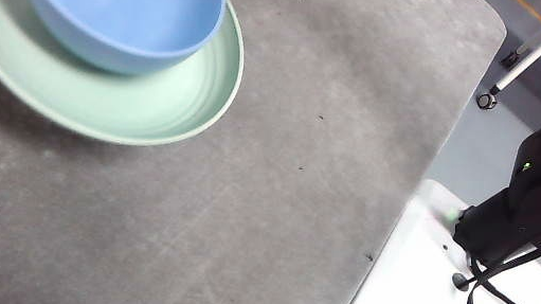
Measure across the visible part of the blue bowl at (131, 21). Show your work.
Real size ≈ 13.0 cm
Opposite edges: (43, 21), (220, 21)
Apparent size = 220 − 43 = 177 px
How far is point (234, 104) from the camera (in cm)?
46.8
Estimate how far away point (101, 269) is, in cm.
34.2
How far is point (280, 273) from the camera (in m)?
0.400
